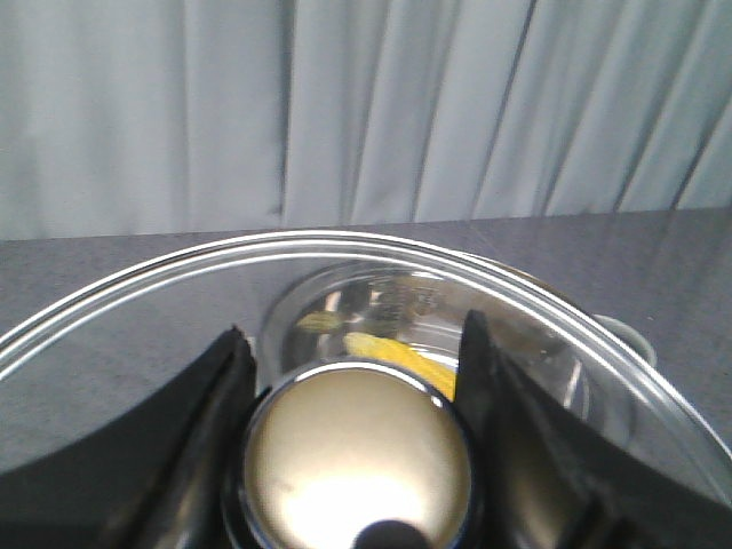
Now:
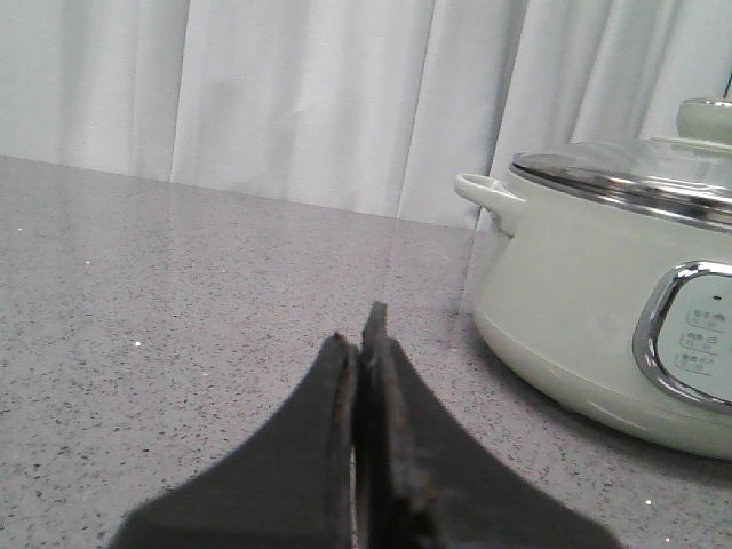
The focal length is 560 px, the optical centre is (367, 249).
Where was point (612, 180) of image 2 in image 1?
hidden
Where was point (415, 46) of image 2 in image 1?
[162, 38]
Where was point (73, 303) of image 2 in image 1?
out of view
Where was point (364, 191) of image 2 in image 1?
[145, 209]
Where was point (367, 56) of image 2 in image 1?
[103, 56]
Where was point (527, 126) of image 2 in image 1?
[317, 113]
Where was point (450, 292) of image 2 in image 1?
hidden
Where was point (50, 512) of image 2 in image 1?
out of view
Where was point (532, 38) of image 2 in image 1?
[303, 15]
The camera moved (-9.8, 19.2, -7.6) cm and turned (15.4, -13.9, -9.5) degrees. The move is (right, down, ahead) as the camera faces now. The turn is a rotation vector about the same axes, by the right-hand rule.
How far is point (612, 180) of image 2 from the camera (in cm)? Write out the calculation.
Same point in image 1: hidden, so can't triangulate
Estimated depth ≈ 30.1 cm
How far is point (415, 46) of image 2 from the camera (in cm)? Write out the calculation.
Same point in image 1: (162, 38)
Lens distortion: small
With the camera's turn undone = (162, 38) rotated by (-15.4, 13.9, 9.5) degrees = (335, 187)
Parallax in y = 187 − 46 = 141 px
Pixels from centre = 187 − 249 = -62 px
Depth = (focal length × move down − pixels from centre × move ahead) / parallax = (560 × 19.2 − (-62) × (-7.6)) / 141 = (10752 − 471.2) / 141 = 10280.8 / 141 = 72.9 cm
